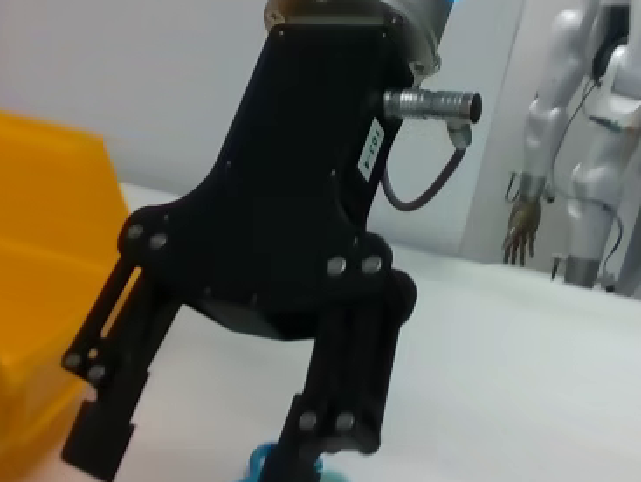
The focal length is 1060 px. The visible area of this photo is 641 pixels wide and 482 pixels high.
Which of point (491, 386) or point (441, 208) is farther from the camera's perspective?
point (441, 208)

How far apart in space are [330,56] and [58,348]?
0.17 meters

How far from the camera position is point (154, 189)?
0.86 meters

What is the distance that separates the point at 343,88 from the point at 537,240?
2.31 metres

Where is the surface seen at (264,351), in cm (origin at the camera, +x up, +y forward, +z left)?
(-6.2, 59.5, 3.1)

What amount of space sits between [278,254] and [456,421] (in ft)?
0.92

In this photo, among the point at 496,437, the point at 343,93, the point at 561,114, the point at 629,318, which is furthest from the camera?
the point at 561,114

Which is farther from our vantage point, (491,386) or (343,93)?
(491,386)

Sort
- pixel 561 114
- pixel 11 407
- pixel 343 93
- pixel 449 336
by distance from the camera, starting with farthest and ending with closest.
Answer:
1. pixel 561 114
2. pixel 449 336
3. pixel 11 407
4. pixel 343 93

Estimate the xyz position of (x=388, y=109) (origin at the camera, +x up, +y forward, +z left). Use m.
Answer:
(0.043, 0.342, -0.022)

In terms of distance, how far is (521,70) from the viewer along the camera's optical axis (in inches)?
99.33

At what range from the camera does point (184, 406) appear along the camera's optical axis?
20.39 inches

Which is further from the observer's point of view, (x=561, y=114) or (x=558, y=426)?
(x=561, y=114)

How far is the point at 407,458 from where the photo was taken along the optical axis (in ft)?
1.68

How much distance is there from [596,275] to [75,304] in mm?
1588

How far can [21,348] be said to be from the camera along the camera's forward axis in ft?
1.69

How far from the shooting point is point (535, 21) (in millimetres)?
2496

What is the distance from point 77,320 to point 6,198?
93mm

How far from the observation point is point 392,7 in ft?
1.11

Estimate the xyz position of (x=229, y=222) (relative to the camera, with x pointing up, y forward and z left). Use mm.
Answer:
(6, 318, 27)

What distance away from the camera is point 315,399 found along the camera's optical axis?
292mm

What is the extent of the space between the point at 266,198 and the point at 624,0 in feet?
6.05

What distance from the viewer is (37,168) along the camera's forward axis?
49.5cm
